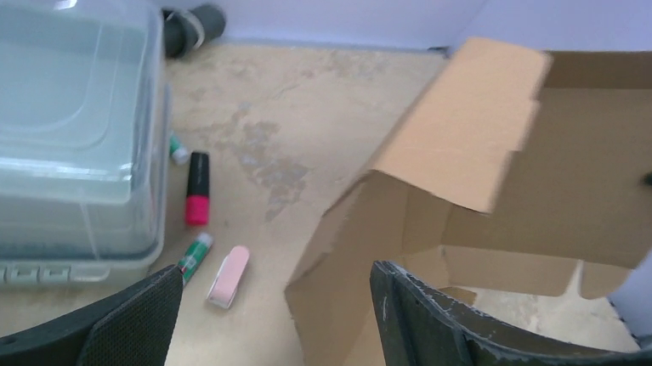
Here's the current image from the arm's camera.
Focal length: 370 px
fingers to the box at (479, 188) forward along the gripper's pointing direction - 50 mm
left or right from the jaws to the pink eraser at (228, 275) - left
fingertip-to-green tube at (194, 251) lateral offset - 114 mm left
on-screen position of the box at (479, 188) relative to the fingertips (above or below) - above
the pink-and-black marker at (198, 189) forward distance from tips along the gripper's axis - 239 mm
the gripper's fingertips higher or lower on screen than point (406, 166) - lower
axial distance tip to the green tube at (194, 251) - 158 mm
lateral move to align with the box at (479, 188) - 99 mm right
